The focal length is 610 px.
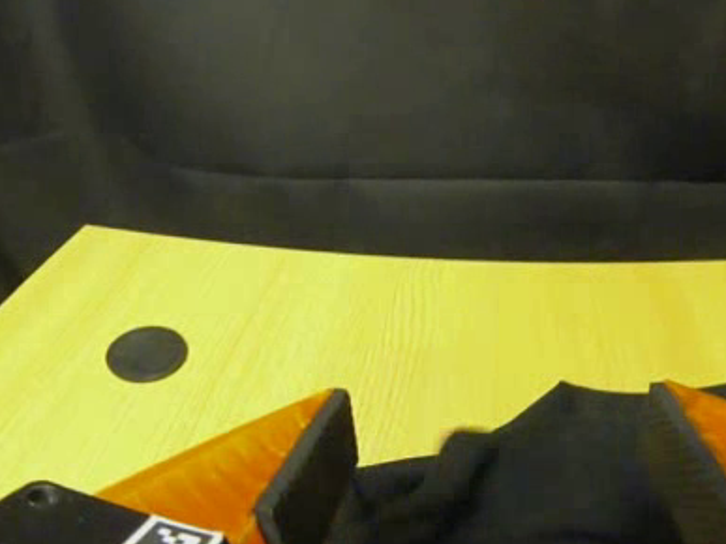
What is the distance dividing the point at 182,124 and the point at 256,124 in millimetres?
79

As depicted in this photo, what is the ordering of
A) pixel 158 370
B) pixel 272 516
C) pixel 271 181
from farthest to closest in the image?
pixel 271 181, pixel 158 370, pixel 272 516

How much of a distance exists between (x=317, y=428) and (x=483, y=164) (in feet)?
1.281

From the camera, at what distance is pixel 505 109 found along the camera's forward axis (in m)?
0.448

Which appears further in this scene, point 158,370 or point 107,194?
point 107,194

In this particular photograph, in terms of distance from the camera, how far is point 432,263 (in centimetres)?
37.5

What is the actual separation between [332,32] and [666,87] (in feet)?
0.919

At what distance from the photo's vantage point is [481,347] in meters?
0.313

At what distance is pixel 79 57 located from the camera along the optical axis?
52.1 centimetres

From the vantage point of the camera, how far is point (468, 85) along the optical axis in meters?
0.443

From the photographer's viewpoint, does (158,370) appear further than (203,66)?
No

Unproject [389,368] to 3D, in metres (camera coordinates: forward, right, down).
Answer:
(0.305, 0.012, 0.057)

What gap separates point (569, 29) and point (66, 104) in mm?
507

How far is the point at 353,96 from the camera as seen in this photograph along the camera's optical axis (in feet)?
1.549

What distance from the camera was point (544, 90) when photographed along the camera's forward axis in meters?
0.431

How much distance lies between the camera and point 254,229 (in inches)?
22.72

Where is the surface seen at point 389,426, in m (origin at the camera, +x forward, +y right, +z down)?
(0.273, 0.009, 0.083)

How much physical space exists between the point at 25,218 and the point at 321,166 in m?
0.398

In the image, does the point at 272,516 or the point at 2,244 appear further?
the point at 2,244

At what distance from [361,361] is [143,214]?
0.391 meters

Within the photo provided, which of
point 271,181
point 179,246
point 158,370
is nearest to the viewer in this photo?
point 158,370

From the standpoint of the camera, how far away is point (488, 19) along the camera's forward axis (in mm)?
407

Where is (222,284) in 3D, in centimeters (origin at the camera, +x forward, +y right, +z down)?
(36.7, -8.8, 1.2)
